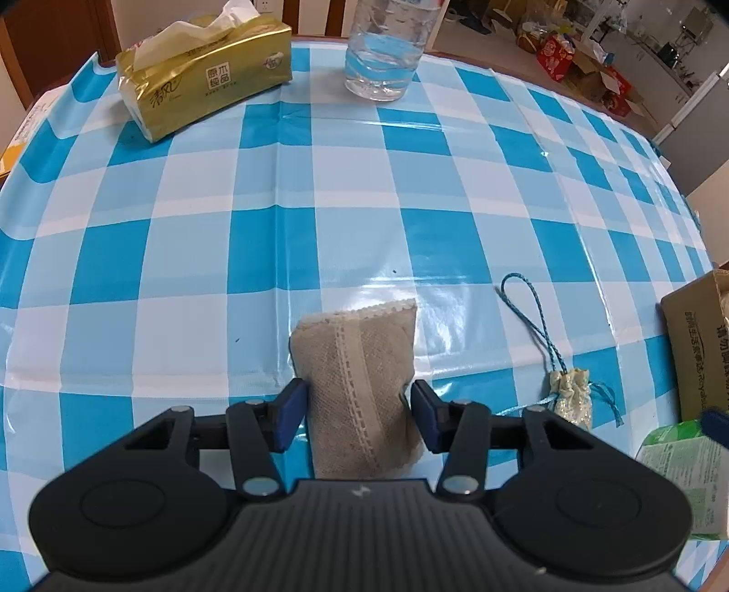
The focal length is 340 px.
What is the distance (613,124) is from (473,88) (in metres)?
0.304

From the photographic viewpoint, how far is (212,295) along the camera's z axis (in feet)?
0.567

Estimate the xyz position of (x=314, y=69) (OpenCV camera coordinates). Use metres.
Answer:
(-0.044, -0.222, 0.261)

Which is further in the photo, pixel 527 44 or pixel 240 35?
pixel 527 44

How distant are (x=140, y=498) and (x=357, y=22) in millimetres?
294

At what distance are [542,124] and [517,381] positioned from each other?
11.71 inches

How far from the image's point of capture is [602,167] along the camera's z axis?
0.304m

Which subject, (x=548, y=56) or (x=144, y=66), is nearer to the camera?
(x=144, y=66)

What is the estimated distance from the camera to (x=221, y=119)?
0.219 meters

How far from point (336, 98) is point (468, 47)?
2.500 meters

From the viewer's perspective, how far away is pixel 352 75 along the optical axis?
239mm

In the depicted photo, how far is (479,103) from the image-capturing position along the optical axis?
288 millimetres

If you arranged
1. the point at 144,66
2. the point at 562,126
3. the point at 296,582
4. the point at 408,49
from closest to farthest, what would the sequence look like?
the point at 296,582 → the point at 144,66 → the point at 408,49 → the point at 562,126

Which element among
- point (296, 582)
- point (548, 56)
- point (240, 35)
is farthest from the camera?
point (548, 56)

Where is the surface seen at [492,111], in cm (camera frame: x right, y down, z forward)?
(13.4, -19.8, 28.7)

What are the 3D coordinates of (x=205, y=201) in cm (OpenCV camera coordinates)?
(-9.8, -6.5, 19.2)

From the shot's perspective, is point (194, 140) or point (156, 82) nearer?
point (156, 82)

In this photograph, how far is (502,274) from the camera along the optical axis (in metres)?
0.213

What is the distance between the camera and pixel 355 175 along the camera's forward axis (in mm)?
219

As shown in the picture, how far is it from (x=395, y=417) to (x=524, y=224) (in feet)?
0.605

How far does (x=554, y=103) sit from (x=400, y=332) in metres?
0.412

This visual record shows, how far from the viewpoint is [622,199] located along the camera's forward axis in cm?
29.0

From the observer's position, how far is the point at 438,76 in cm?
29.4
